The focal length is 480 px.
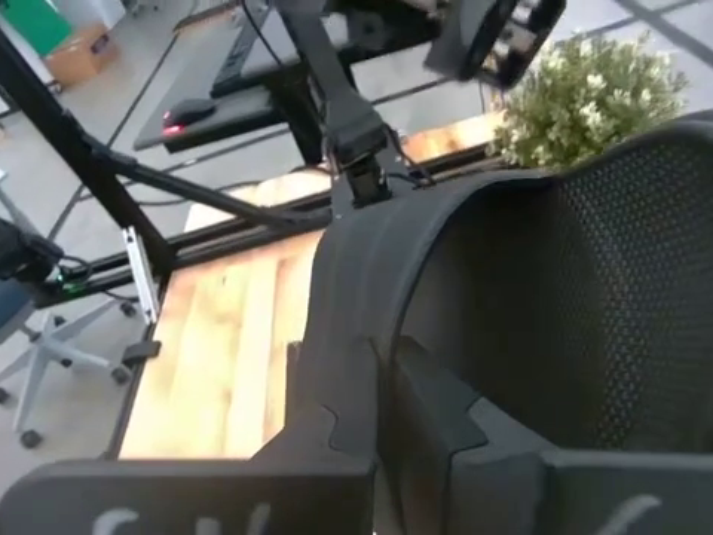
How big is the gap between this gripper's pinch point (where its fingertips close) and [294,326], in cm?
54.1

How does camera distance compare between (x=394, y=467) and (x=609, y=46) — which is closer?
(x=394, y=467)

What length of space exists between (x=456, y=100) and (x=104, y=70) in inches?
185.60

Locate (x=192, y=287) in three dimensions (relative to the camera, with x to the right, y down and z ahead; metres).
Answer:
(-0.266, 0.032, 0.765)

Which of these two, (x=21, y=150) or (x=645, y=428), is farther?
(x=21, y=150)

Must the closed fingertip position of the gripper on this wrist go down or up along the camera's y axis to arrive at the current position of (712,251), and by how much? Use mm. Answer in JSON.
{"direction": "up", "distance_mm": 22}

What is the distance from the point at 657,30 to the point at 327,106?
2.83 meters

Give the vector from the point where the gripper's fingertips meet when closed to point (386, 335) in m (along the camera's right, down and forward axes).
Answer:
(0.000, -0.005, -0.011)

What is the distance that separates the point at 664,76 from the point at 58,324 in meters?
2.34

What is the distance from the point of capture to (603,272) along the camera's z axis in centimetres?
11.4

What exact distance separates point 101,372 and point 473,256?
2153 millimetres

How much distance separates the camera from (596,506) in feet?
0.12

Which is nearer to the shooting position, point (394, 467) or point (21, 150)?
point (394, 467)

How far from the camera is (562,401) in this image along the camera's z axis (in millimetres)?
122

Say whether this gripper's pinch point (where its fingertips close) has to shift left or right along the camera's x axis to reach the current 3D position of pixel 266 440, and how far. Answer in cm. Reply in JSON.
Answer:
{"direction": "left", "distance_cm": 10.8}

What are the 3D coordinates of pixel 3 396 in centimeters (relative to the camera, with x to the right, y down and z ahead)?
(-154.8, 56.3, 201.7)

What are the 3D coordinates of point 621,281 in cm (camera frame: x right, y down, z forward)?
(6.0, 0.3, 11.1)

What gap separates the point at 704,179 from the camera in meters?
0.10

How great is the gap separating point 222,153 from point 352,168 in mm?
2579

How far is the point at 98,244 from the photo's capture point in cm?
275.3

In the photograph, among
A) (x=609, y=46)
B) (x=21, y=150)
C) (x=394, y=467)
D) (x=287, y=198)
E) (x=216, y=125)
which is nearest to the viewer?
(x=394, y=467)

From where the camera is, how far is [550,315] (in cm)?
12.8

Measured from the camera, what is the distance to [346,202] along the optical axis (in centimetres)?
74.6

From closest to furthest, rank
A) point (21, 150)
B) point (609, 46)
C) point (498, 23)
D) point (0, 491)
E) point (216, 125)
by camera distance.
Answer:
point (498, 23) < point (609, 46) < point (216, 125) < point (0, 491) < point (21, 150)

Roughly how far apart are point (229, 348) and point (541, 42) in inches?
20.68

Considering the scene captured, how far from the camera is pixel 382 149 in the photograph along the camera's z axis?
2.297ft

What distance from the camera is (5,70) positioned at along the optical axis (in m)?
0.56
